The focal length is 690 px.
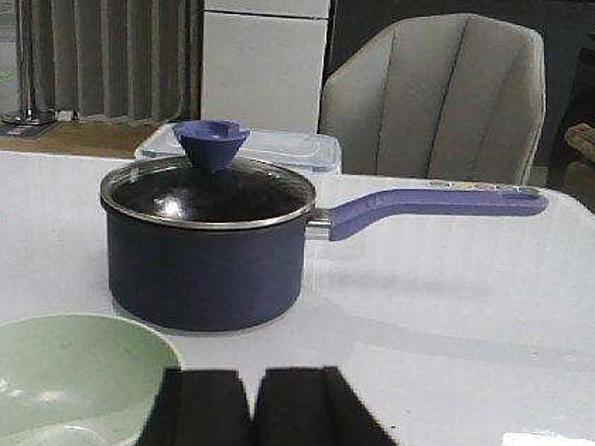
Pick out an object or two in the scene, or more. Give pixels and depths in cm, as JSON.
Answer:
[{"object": "green bowl", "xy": [40, 405], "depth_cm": 42.4}]

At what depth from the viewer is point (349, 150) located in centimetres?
162.8

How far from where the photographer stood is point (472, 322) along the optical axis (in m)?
0.580

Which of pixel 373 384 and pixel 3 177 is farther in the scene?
pixel 3 177

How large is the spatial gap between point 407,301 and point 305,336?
115mm

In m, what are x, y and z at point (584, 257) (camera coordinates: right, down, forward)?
(0.287, 0.035, 0.733)

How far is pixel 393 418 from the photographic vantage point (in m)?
0.446

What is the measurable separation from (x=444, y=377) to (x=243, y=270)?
0.160m

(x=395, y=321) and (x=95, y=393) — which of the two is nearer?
(x=95, y=393)

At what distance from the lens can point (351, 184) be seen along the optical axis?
35.31 inches

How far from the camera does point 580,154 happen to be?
1.798 metres

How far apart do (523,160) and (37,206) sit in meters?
0.995

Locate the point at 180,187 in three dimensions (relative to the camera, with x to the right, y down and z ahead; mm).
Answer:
(-92, -28, 541)

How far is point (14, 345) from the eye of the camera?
0.414 m

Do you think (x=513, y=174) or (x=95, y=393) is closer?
(x=95, y=393)

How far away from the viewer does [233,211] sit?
51.0 cm

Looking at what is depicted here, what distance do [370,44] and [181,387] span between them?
1.587 metres

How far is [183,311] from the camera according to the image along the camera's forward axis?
512mm
